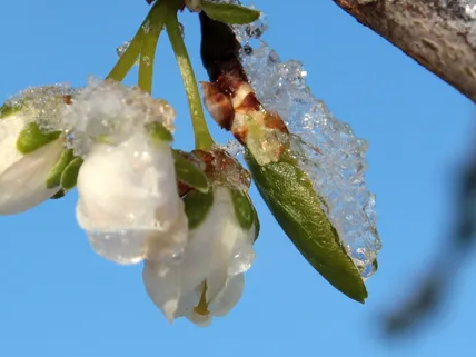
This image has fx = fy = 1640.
Any idea how far the white flower cluster seen at column 117, row 188 is from the green leaf seen at column 307, row 224?
(A) 0.027 metres (B) 0.016 metres

B

Give me the longest visible dimension of the white blossom seen at column 205, row 264.

0.011 metres

Need the green leaf seen at column 307, row 224's length.

0.014 metres

What's the camera's distance to the green leaf seen at column 307, row 224?
(A) 0.123 metres (B) 0.245 metres

A

depth of the white flower cluster seen at column 117, row 188
(A) 0.049 metres (B) 0.177 metres (C) 0.075 metres (D) 0.115 metres

D

camera to the white blossom seen at column 205, row 264 distance pls
(A) 0.245 metres (B) 0.062 metres (C) 0.124 metres

C

Judging by the image, how wide do you think the green leaf seen at column 307, row 224 is?

0.003 metres

